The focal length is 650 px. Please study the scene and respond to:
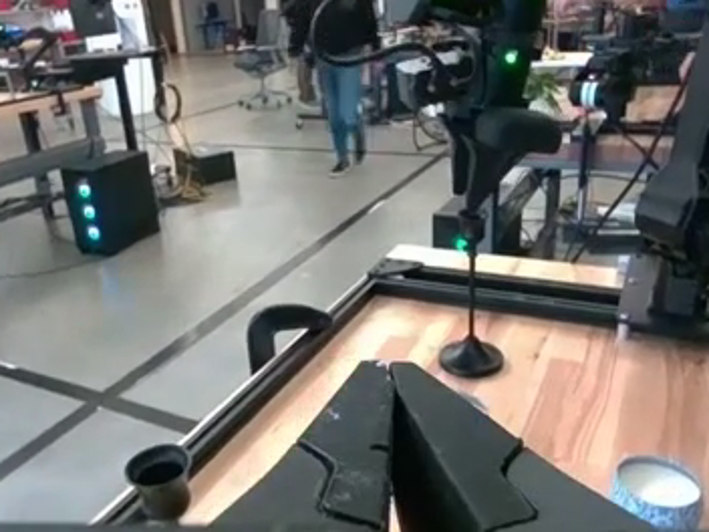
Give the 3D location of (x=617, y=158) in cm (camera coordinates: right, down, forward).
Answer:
(69.4, -28.4, 175.6)

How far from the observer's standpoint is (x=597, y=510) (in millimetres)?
61

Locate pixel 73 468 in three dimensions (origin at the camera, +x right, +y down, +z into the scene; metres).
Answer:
(-0.878, 0.632, 1.974)

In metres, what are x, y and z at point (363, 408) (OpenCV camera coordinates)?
(0.001, 0.019, 0.086)

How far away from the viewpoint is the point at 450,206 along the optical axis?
2.631m

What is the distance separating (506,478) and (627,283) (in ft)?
2.639

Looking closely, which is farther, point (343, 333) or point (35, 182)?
point (35, 182)

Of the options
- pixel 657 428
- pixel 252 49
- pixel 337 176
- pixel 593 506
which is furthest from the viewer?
pixel 252 49

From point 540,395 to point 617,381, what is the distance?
0.085 metres

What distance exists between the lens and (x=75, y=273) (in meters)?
3.529

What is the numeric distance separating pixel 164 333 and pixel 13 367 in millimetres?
618

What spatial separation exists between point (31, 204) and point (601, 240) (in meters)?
3.189

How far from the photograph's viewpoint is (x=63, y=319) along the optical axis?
300.1cm

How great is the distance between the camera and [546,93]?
2224mm

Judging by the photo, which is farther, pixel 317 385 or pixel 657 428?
pixel 317 385

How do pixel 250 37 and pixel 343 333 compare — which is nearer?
pixel 343 333

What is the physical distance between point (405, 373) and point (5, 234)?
4.570 m

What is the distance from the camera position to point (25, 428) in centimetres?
218.9

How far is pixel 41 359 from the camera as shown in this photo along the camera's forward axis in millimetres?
2636

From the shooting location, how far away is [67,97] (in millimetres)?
3645

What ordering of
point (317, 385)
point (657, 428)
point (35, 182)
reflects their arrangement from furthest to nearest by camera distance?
point (35, 182) > point (317, 385) > point (657, 428)

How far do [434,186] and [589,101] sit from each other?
291.6cm

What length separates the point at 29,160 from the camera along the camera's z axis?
360.7cm
